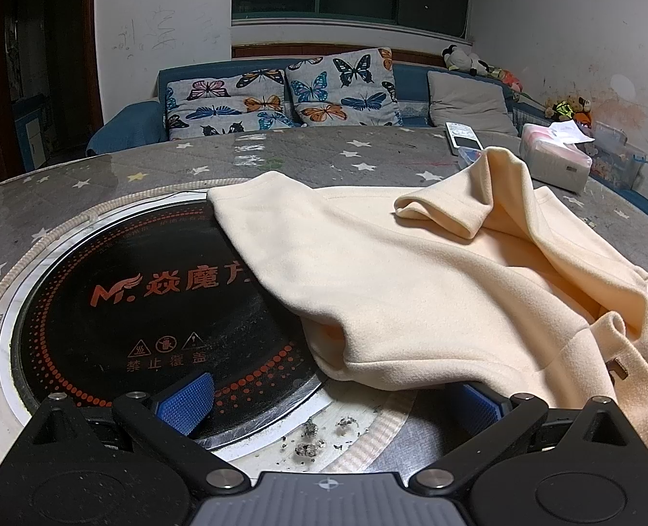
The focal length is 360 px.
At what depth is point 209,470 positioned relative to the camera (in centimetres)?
6.0

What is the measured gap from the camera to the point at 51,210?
305mm

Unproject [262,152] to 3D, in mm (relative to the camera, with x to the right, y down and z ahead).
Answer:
(-73, -134, 416)

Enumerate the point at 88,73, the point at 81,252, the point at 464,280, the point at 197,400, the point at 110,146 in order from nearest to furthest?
the point at 197,400
the point at 464,280
the point at 81,252
the point at 110,146
the point at 88,73

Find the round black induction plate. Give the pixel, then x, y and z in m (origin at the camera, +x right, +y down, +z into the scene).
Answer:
[135, 297], at (-0.119, 0.020, 0.204)

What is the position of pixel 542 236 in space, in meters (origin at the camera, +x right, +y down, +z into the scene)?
(0.137, -0.019, 0.196)

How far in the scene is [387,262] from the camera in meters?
0.218

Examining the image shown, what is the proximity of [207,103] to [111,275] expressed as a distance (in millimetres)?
1644

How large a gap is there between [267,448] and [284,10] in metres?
2.923

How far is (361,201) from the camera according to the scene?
0.952ft

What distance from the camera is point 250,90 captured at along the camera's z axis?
1666 millimetres

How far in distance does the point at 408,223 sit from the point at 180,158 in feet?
0.979

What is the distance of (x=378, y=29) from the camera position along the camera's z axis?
2.284 m

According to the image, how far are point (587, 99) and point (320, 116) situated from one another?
5.752 ft

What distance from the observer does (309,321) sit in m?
0.173

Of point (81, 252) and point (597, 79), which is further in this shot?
point (597, 79)

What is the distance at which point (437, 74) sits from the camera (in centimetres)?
197.2

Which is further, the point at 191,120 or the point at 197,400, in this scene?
the point at 191,120
